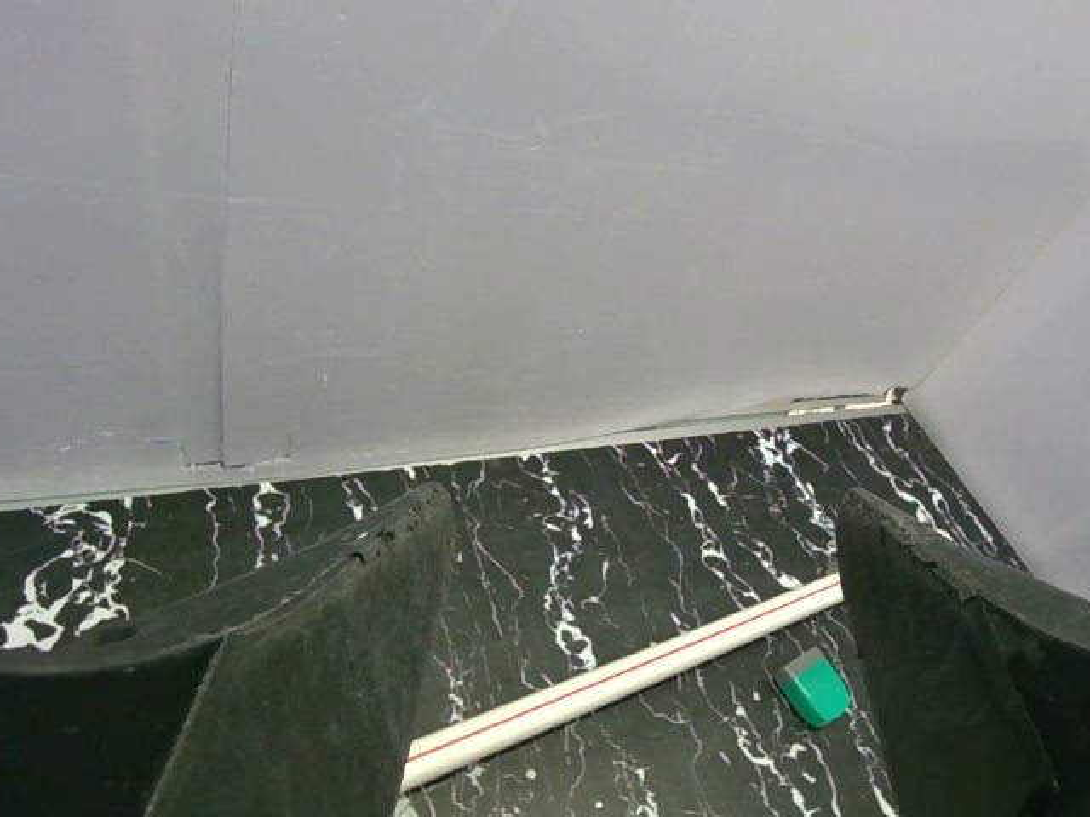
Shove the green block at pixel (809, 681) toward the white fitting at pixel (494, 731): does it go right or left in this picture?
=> left
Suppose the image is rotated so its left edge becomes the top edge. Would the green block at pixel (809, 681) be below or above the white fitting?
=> below
